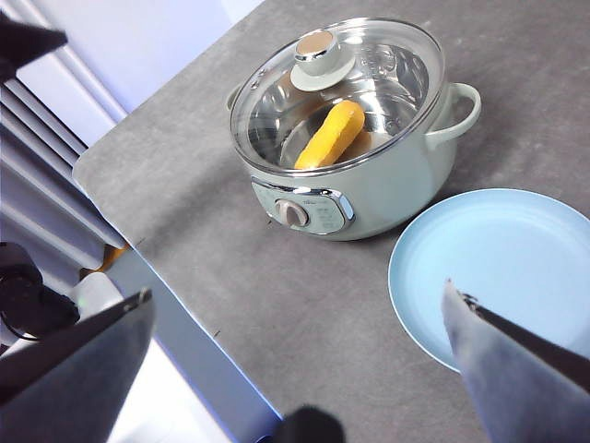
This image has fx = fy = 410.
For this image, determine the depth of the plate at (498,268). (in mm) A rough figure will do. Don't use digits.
four hundred eight millimetres
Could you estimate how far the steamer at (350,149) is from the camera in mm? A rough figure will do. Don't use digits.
five hundred eleven millimetres
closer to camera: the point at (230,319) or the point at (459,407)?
the point at (459,407)
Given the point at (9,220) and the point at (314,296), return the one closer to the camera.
the point at (314,296)
